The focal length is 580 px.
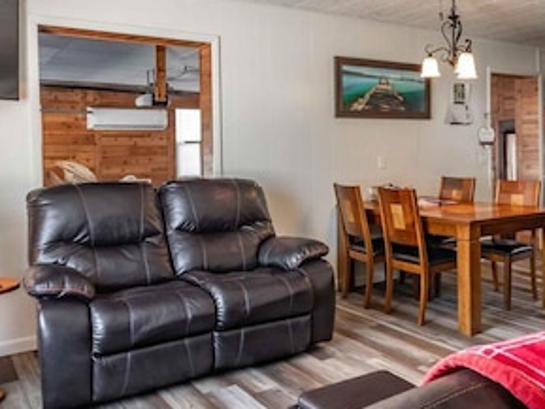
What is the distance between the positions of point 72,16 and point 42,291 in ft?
6.25

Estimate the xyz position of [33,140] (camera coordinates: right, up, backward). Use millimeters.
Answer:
(-1451, 407, -3846)

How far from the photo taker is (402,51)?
17.0 ft

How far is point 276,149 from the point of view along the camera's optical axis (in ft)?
15.2

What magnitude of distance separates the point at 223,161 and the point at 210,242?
92cm

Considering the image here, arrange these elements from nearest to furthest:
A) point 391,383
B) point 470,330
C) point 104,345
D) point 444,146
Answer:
point 391,383, point 104,345, point 470,330, point 444,146

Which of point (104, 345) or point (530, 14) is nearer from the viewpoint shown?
point (104, 345)

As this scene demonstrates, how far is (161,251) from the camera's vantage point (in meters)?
3.59

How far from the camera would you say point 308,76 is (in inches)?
187

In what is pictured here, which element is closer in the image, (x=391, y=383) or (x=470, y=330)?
(x=391, y=383)

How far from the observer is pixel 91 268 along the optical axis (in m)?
3.33

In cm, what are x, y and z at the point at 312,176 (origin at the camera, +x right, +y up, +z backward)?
(35, 24, -481)

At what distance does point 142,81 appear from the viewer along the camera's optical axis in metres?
8.20

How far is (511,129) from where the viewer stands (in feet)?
23.6

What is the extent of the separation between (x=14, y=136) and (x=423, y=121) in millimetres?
3386

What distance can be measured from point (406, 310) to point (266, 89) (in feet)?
6.62

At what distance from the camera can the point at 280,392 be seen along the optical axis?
296 centimetres

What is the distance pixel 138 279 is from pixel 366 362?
53.8 inches

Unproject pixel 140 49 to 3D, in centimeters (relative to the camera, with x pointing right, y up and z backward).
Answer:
(-131, 159, -614)

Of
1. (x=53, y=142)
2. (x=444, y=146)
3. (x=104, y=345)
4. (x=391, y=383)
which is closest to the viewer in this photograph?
(x=391, y=383)

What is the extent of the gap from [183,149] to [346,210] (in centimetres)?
409

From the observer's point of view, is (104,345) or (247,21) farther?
(247,21)

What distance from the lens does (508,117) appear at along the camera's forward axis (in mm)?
7025
